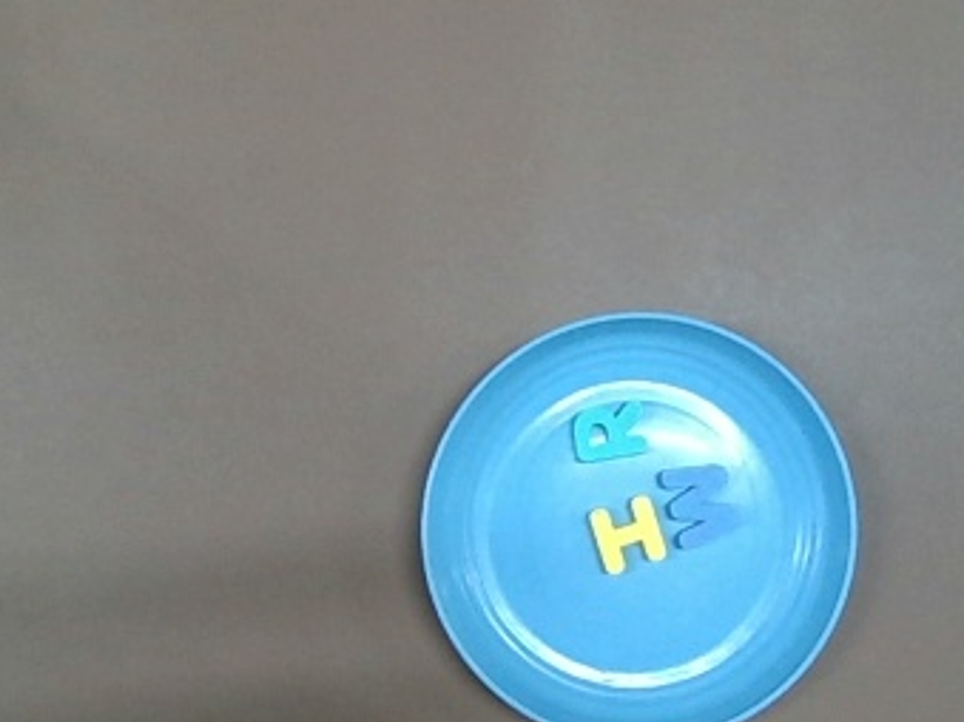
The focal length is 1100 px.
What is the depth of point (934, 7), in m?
0.527
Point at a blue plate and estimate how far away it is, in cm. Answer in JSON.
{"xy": [638, 507], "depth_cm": 51.6}
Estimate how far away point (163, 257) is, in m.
0.527
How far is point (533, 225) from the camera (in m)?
0.527
